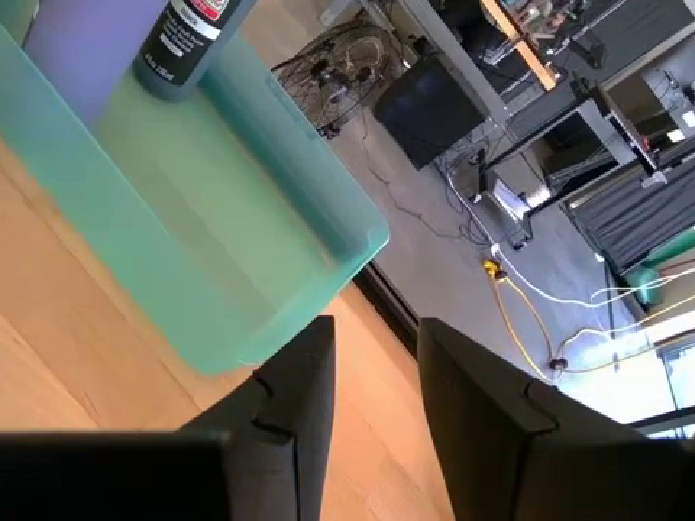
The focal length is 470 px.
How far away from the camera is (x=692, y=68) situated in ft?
8.261

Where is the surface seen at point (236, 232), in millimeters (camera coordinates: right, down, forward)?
(-84, -21, 355)

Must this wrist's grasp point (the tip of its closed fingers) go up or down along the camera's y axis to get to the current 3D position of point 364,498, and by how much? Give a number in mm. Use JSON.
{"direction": "down", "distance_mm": 143}

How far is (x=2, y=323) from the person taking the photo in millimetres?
219

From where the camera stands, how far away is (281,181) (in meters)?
0.411

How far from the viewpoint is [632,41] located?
11.501 feet

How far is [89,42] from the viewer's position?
229 millimetres

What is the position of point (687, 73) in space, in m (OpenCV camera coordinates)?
(1.825, -1.007, 2.532)

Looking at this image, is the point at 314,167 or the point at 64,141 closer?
the point at 64,141

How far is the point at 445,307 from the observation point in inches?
87.68

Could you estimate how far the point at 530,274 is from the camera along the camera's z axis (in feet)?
10.391

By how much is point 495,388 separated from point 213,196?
1.043 feet

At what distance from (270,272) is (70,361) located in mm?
156

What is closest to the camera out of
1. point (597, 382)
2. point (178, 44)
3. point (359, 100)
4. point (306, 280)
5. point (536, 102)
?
point (178, 44)

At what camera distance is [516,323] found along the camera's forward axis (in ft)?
8.754

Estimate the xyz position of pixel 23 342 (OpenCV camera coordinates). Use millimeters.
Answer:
(-156, 39, 221)

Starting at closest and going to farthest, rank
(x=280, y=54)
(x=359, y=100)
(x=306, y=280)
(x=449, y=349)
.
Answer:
(x=449, y=349) → (x=306, y=280) → (x=359, y=100) → (x=280, y=54)

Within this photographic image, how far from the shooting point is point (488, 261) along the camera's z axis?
9.229 feet

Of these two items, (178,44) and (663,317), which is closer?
(178,44)

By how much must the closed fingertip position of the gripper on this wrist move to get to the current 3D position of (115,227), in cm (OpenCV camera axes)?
(-13.1, -3.5, 13.6)

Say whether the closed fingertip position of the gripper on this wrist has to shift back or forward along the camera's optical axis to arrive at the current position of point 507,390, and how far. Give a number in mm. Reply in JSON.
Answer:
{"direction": "back", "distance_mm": 38}

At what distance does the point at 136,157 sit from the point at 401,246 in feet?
6.353

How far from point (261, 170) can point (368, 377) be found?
7.81 inches

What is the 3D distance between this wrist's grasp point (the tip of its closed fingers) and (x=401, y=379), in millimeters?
313

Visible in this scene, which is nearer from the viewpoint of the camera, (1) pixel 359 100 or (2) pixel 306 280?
(2) pixel 306 280

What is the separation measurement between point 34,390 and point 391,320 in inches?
11.18

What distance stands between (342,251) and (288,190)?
7.1 cm
